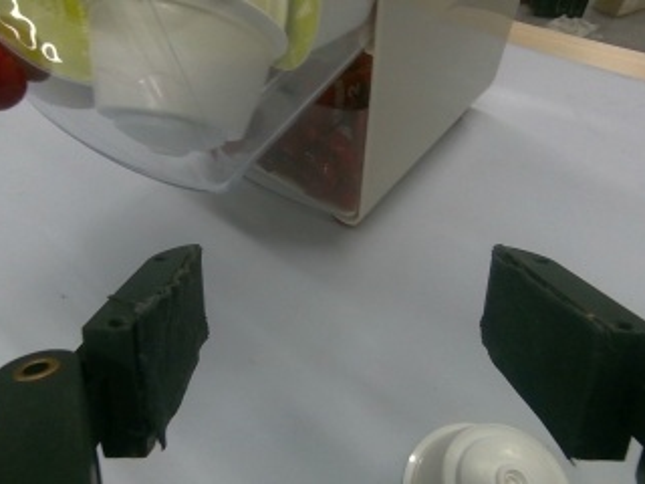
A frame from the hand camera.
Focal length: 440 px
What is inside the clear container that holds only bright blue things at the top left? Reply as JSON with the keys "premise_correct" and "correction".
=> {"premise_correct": false, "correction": "The clear container holds white and yellow-green things, not bright blue ones."}
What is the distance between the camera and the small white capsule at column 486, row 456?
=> The range from the camera to the small white capsule at column 486, row 456 is 132 mm.
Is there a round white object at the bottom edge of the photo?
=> Yes, there is.
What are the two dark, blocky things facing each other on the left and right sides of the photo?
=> Gripper jaws
